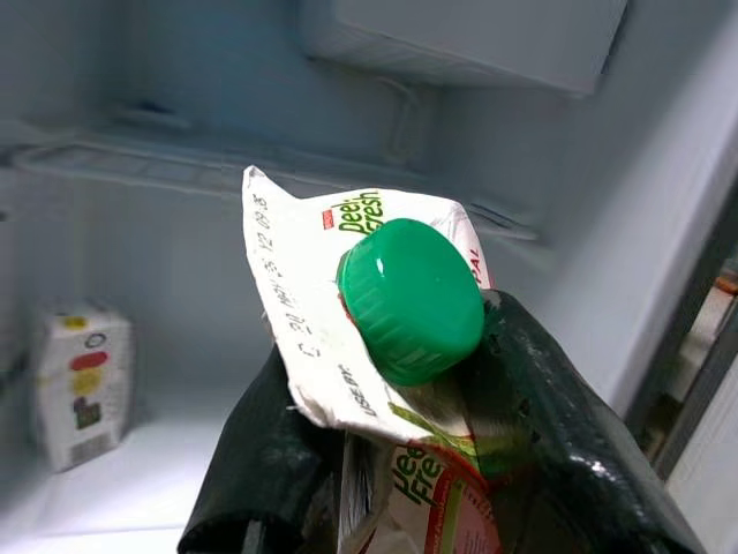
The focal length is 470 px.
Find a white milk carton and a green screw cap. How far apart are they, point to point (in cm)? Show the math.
White milk carton: at (83, 380), depth ≈ 28.1 cm
Green screw cap: at (408, 289), depth ≈ 7.4 cm
Difference across the image ≈ 18.9 cm
Depth difference = 28.1 − 7.4 = 20.7 cm
Straight-line distance = √(difference across the image² + depth difference²) = √(18.9² + 20.7²) = 28.0 cm
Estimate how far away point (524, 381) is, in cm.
6.7
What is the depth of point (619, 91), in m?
0.30
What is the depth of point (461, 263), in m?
0.08
